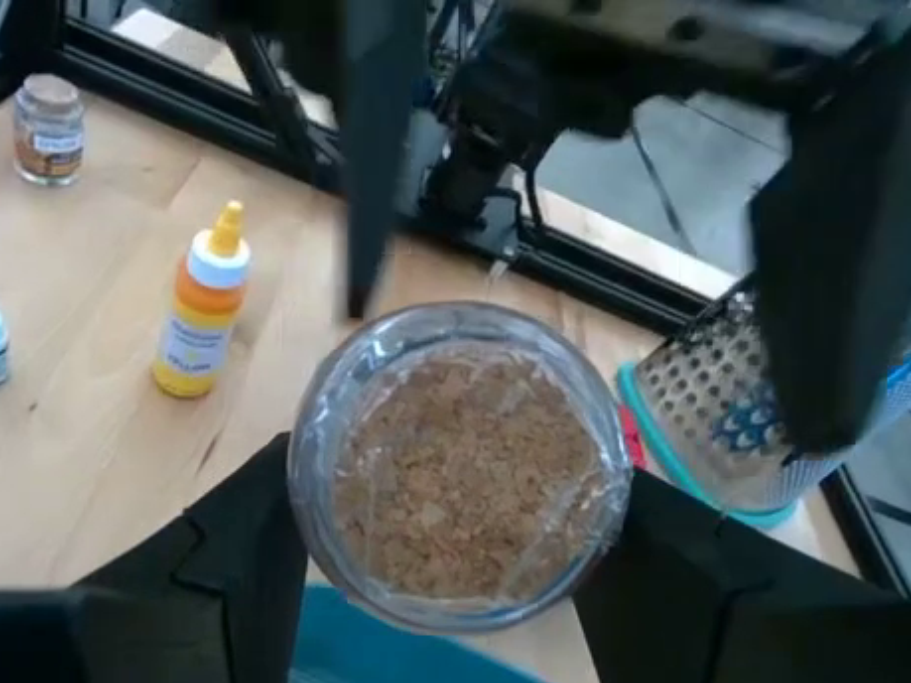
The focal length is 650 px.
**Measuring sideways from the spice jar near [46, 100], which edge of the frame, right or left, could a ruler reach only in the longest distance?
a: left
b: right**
b: right

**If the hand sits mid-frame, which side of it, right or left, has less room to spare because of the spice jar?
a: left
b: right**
a: left

